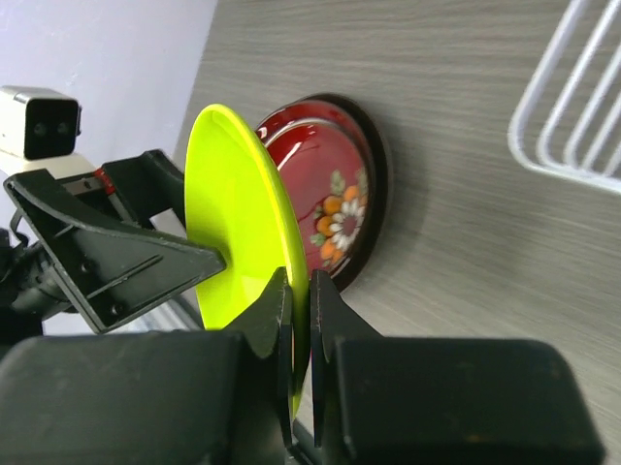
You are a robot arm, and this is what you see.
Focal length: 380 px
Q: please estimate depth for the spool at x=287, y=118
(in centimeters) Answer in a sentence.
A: This image doesn't seem to have a spool in it.
Q: what depth is the spot at pixel x=148, y=173 at
(in centimeters) Answer in a sentence.
A: Relative to the camera, the spot at pixel x=148, y=173 sits at a depth of 30.3 cm.
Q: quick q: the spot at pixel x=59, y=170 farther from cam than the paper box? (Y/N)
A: I can't spot any paper box.
Q: What's the distance between the spot at pixel x=498, y=45 and the spot at pixel x=433, y=305 (centimeters)? Answer in a sentence.
A: The straight-line distance between the spot at pixel x=498, y=45 and the spot at pixel x=433, y=305 is 21.7 cm.
Q: Estimate the true distance between the red plate at x=335, y=203 and the spot at pixel x=389, y=214. (in centimeters) Answer in a sentence.
A: The Euclidean distance from the red plate at x=335, y=203 to the spot at pixel x=389, y=214 measures 5.1 cm.
Q: From this vantage point, how far off is the green plate (centimeters)? Answer in a sentence.
A: The camera sees the green plate at a depth of 20.1 cm.
